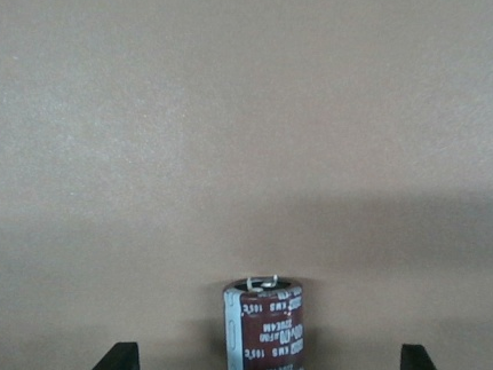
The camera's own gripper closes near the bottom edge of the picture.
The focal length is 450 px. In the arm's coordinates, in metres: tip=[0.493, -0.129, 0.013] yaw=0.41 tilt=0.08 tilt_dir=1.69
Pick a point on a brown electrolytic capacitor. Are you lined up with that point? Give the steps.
Brown electrolytic capacitor: at (268, 351)
Where the gripper would land: (269, 368)
Error right in the picture: about 0.000 m
Error up in the picture: about 0.010 m
Picture right, in the arm's axes = (cos(yaw), sin(yaw)) = (cos(0.41), sin(0.41)) = (0.917, 0.399)
Picture up, in the arm's axes = (-sin(yaw), cos(yaw)) = (-0.399, 0.917)
Move = error right * picture right + error up * picture up = 0.000 * (0.917, 0.399) + 0.010 * (-0.399, 0.917) = (-0.004, 0.009) m
Goal = tip + move = (0.493, -0.129) + (-0.004, 0.009) = (0.489, -0.120) m
Distance to move = sqrt((-0.004)^2 + 0.009^2) = 0.010 m
Lined up (within 0.02 m)? 0.010 < 0.02, so yes
